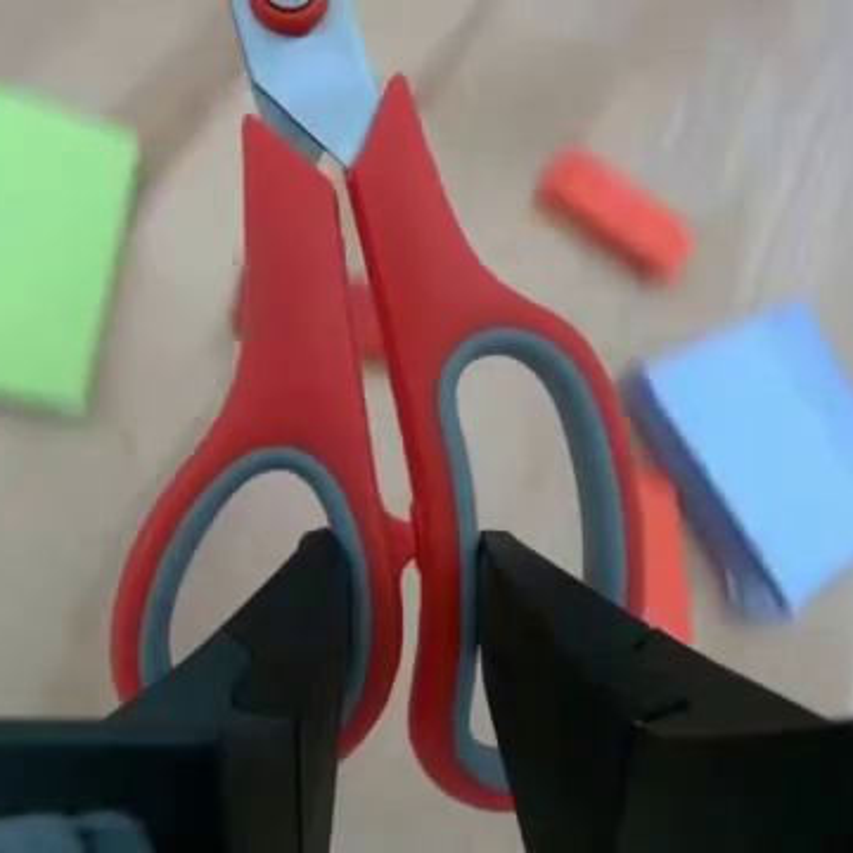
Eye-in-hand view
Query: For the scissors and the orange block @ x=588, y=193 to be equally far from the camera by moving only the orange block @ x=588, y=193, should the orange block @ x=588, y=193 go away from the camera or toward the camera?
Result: toward the camera
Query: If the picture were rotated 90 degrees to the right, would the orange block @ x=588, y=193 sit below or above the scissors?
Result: below
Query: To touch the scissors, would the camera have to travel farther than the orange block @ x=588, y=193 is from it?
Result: no
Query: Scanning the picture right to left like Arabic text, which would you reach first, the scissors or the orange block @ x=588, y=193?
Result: the orange block
